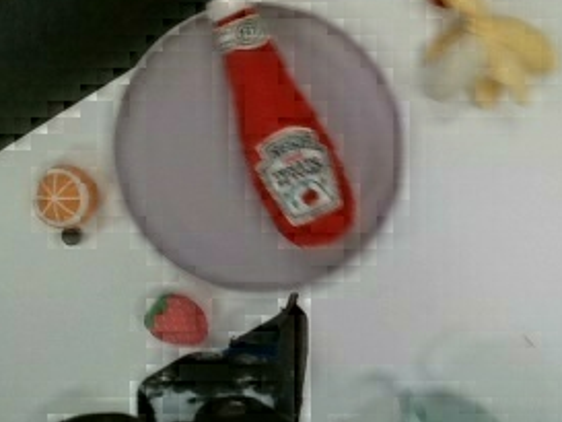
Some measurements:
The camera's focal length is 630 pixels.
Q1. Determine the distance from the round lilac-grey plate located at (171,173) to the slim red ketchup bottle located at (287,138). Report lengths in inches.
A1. 4.5 in

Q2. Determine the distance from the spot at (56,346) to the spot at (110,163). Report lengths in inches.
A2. 6.6 in

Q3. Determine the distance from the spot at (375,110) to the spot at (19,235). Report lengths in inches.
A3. 13.1 in

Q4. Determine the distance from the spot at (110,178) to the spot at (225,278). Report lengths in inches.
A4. 5.5 in

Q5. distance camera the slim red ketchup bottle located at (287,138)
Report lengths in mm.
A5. 506 mm

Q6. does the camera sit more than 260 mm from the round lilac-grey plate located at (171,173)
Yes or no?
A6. yes

